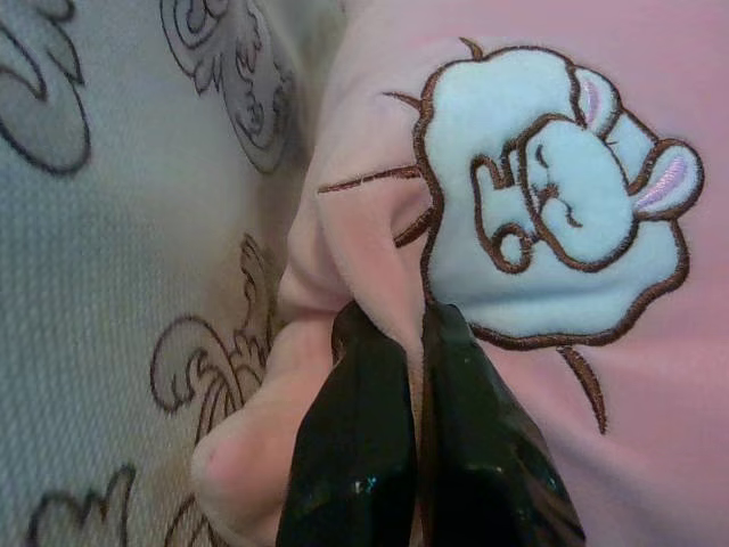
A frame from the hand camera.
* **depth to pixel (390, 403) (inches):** 2.6
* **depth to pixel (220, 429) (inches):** 3.8
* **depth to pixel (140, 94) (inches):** 4.6
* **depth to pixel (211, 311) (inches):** 4.8
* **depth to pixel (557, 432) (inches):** 3.5
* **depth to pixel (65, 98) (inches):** 3.8
